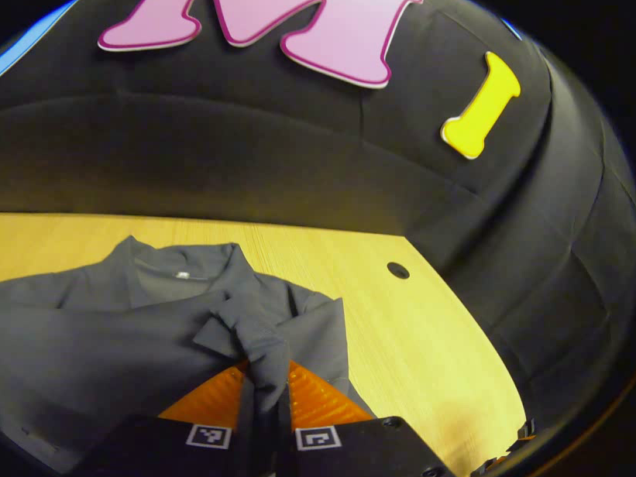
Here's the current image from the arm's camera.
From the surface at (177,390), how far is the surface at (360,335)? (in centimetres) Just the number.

24

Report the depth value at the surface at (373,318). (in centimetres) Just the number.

34

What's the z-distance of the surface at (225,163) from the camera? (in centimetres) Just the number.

31

